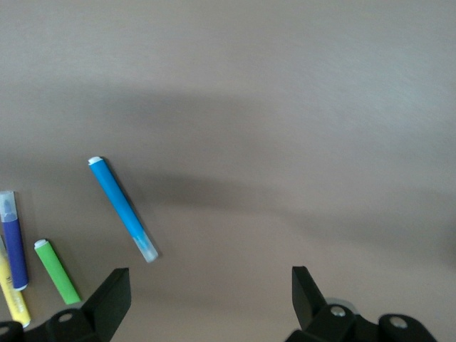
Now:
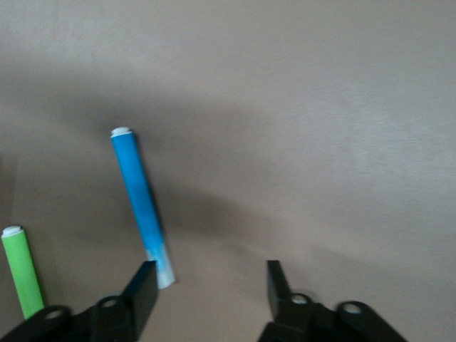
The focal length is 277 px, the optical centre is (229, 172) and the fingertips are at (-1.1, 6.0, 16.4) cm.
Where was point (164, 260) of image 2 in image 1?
[147, 242]
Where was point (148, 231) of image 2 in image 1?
[130, 225]
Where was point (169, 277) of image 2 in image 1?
[153, 253]
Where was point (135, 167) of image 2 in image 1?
[111, 182]
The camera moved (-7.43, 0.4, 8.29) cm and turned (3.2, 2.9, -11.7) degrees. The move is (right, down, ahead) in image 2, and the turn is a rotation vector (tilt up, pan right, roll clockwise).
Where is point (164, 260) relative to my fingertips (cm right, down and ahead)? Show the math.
Match in image 1: (147, 242)
Lens distortion: small
With the camera's turn undone = (147, 242) rotated by (-3.2, -2.9, 11.7) degrees = (116, 240)
Shift in x = 116 − 164 = -48 px
Pixels from centre = 116 − 229 = -113 px
Depth = (focal length × move right − pixels from centre × move ahead) ÷ shift = (277 × (-7.43) − (-113) × 8.29) ÷ (-48) = (-2058.11 − (-936.77)) ÷ (-48) = -1121.34 ÷ (-48) = 23.4 cm
Right of the camera = (x − centre x) × depth ÷ focal length = (164 − 229) × 23.4 ÷ 277 = -5.5 cm
Down from the camera = (y − centre y) × depth ÷ focal length = (260 − 172) × 23.4 ÷ 277 = 7.4 cm
From the fingertips = (right, down, depth) − fingertips = (-5.5, 7.4, 23.4) − (-1.1, 6.0, 16.4) = (-4.4, 1.4, 7.0) cm
Is that point where the fingertips would close? no
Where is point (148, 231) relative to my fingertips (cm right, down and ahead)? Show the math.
Match in image 1: (130, 225)
Lens distortion: small
With the camera's turn undone = (130, 225) rotated by (-3.2, -2.9, 11.7) degrees = (102, 219)
Shift in x = 102 − 148 = -46 px
Pixels from centre = 102 − 229 = -127 px
Depth = (focal length × move right − pixels from centre × move ahead) ÷ shift = (277 × (-7.43) − (-127) × 8.29) ÷ (-46) = (-2058.11 − (-1052.83)) ÷ (-46) = -1005.28 ÷ (-46) = 21.9 cm
Right of the camera = (x − centre x) × depth ÷ focal length = (148 − 229) × 21.9 ÷ 277 = -6.4 cm
Down from the camera = (y − centre y) × depth ÷ focal length = (231 − 172) × 21.9 ÷ 277 = 4.7 cm
From the fingertips = (right, down, depth) − fingertips = (-6.4, 4.7, 21.9) − (-1.1, 6.0, 16.4) = (-5.3, -1.3, 5.5) cm
Is that point where the fingertips would close? no
